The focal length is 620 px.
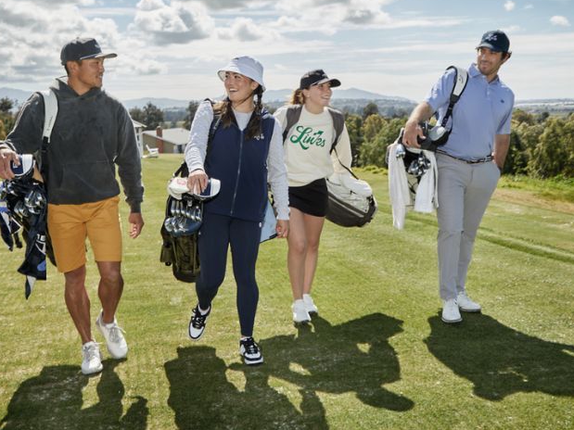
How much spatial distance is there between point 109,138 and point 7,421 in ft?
5.97

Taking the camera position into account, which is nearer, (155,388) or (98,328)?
(155,388)

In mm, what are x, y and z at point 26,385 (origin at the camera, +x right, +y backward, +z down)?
(-1570, -3690, 1025)

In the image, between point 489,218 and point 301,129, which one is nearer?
point 301,129

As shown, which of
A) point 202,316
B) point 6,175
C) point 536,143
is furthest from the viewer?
point 536,143

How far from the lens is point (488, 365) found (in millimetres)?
3966

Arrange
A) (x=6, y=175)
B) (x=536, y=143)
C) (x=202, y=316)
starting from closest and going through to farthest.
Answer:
(x=6, y=175) < (x=202, y=316) < (x=536, y=143)

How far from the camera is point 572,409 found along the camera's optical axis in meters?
3.36

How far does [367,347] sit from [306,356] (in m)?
0.44

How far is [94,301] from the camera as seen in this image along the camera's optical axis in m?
5.48

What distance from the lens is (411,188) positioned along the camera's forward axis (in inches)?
205

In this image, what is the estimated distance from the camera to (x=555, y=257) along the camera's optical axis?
6807 mm

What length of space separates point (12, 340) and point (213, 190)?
6.62ft

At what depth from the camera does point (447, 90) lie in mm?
4926

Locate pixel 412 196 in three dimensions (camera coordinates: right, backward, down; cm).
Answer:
(106, -525, -15)

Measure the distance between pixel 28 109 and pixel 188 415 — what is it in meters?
2.09

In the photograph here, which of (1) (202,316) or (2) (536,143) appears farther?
(2) (536,143)

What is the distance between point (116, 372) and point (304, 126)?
2.36 metres

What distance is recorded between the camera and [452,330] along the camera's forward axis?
183 inches

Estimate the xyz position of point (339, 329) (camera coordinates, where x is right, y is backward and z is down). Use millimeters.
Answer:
(402, -4702, 872)

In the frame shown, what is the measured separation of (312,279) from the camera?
5.27m

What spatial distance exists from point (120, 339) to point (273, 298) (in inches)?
65.8

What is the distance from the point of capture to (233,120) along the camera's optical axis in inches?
156
